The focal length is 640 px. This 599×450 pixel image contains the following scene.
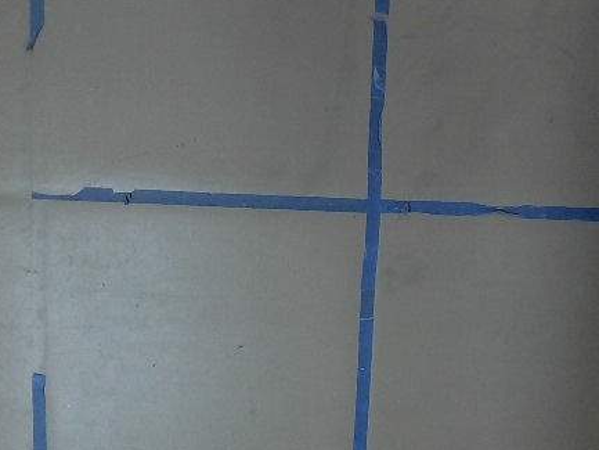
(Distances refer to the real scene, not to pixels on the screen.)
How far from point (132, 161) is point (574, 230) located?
12.85 inches

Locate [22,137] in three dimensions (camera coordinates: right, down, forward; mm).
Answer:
(-200, -63, 478)

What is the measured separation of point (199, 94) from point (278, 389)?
0.739 feet

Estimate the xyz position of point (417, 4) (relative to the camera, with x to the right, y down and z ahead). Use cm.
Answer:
(8.3, -15.4, 45.6)

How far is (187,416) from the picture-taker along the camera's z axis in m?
0.49

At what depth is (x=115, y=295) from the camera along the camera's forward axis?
48.4cm

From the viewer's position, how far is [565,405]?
0.47 metres

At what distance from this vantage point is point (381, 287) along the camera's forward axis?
0.47 m

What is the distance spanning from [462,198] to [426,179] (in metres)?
0.03

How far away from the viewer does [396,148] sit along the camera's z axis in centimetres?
46.5

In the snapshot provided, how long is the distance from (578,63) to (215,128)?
263 mm

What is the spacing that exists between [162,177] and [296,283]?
0.12m

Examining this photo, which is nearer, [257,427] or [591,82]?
[591,82]

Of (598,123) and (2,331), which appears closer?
(598,123)

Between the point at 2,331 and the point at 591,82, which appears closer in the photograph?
the point at 591,82

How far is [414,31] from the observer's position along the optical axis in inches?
18.01

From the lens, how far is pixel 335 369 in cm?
48.1

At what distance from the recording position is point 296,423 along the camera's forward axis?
486 mm

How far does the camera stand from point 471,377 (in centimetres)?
47.6

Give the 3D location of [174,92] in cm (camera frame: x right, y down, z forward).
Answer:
(-8.9, -9.5, 47.0)

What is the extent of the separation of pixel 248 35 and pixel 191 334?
0.22 metres
